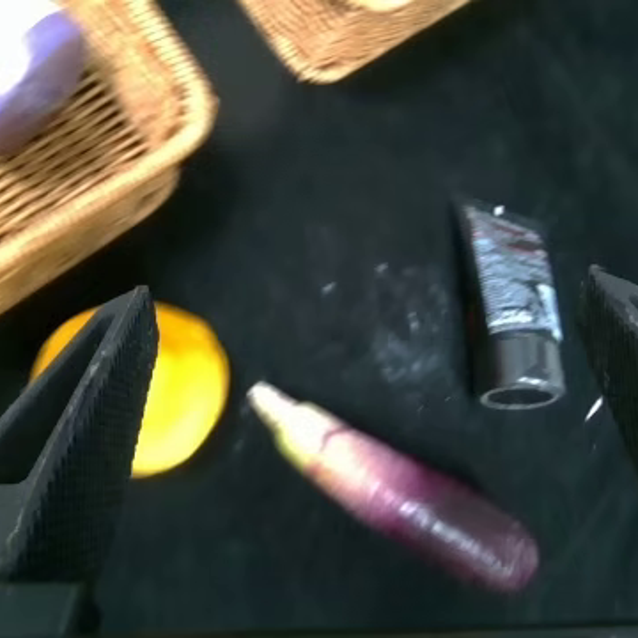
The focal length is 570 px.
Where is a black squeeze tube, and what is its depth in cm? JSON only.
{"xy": [505, 273], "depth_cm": 32.8}
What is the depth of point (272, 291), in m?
0.295
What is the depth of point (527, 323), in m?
0.310
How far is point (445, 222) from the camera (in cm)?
35.2
